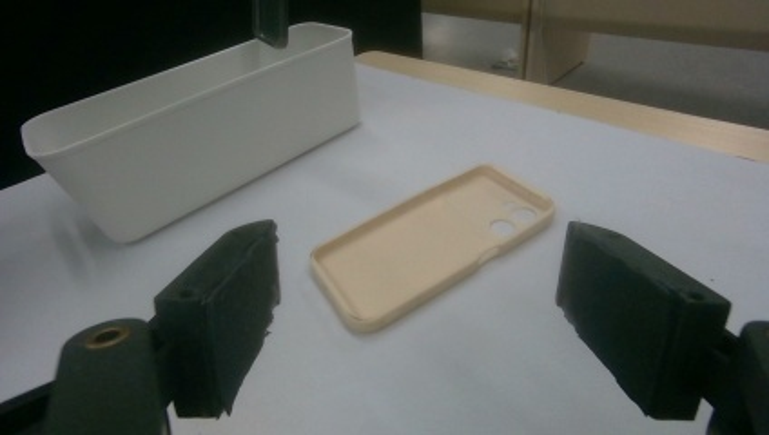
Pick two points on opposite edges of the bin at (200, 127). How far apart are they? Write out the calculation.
Physical size ≈ 26.3 cm
Edge pixels: (66, 189), (351, 39)
Apparent size = √((351 - 66)² + (189 - 39)²) = 322 px
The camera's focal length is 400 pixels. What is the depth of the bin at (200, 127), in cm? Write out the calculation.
Distance from the camera = focal length · physical size / apparent size = 400 · 26.3 / 322 = 32.7 cm
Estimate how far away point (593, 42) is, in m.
2.194
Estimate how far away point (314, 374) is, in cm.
21.8
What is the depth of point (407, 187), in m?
0.336
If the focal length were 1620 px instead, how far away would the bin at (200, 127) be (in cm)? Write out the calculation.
Distance from the camera = focal length · physical size / apparent size = 1620 · 26.3 / 322 = 132.3 cm
